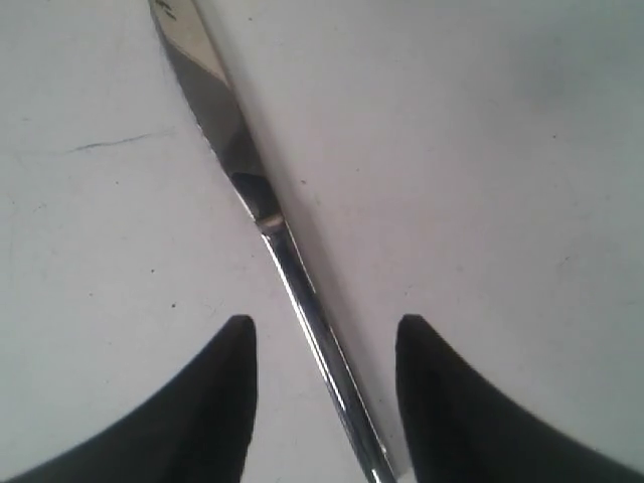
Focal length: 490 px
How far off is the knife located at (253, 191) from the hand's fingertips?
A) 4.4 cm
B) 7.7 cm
B) 7.7 cm
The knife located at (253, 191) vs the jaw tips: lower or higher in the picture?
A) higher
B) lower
A) higher
